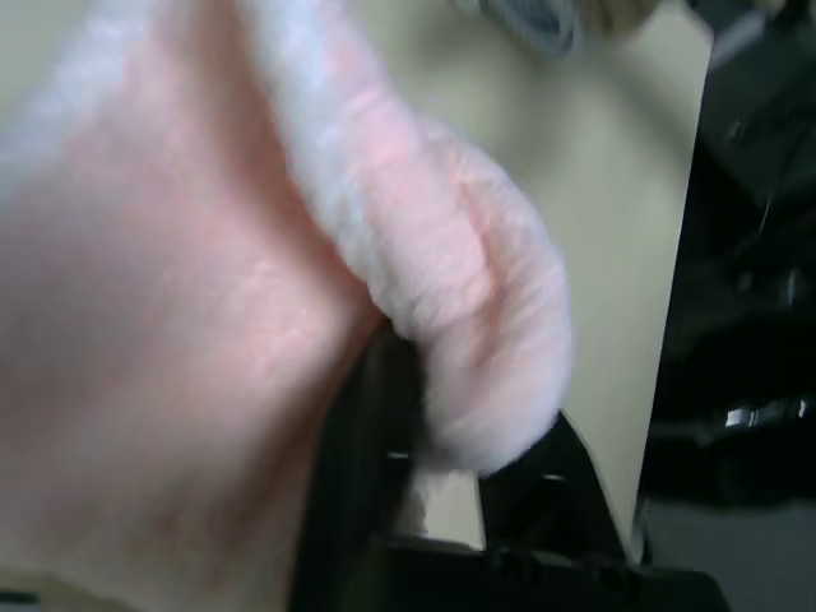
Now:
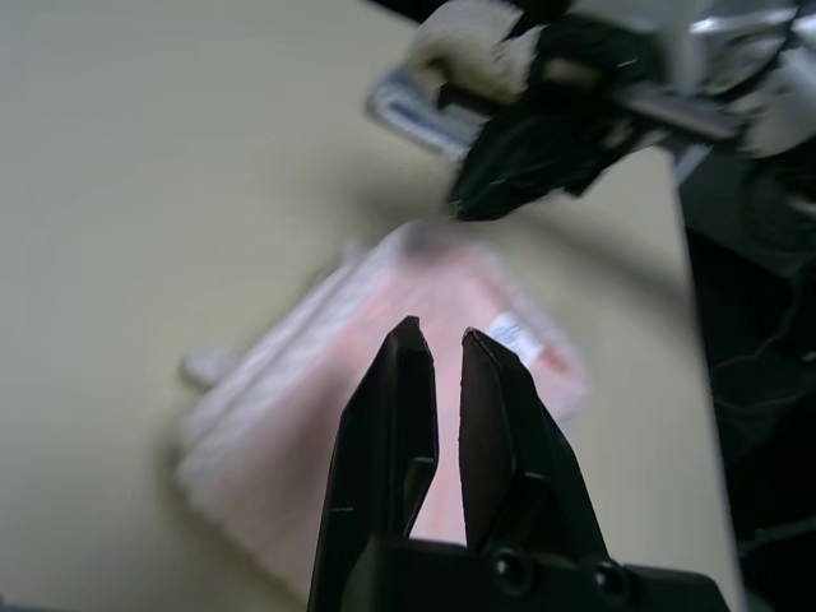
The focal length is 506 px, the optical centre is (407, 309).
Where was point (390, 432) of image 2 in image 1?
on the gripper
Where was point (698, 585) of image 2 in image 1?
on the gripper
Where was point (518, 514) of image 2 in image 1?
on the gripper
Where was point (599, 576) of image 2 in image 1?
on the gripper
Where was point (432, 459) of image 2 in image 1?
on the gripper
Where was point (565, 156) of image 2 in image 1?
moved
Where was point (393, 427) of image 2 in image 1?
on the gripper
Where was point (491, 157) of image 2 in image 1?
moved
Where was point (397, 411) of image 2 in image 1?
on the gripper
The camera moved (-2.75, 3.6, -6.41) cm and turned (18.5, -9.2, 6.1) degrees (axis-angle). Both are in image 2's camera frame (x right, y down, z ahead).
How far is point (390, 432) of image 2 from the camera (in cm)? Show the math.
Match in image 1: it moves with the camera, so can't triangulate
Depth by eye: about 8.4 cm
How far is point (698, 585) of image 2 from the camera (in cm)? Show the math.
Match in image 1: it moves with the camera, so can't triangulate
Depth by eye: about 6.1 cm
